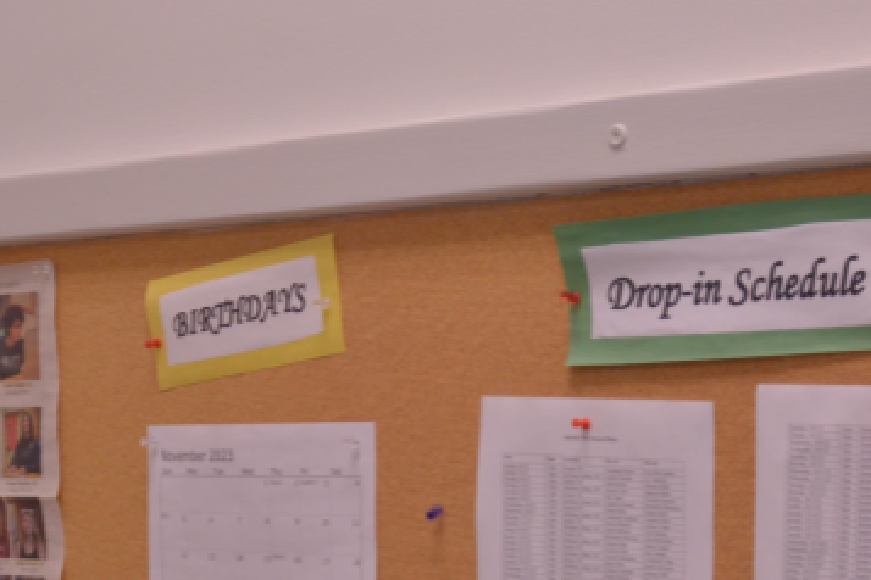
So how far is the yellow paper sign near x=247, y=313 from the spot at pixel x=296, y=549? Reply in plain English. Approximately 0.6 ft.
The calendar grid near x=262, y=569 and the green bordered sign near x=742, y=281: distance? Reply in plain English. About 1.4 ft apart.
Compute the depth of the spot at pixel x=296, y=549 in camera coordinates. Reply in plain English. Maybe 4.1 ft.
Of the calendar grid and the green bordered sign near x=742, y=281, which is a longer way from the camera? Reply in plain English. the calendar grid
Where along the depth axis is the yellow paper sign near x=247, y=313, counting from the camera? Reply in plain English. It's 4.1 ft away.
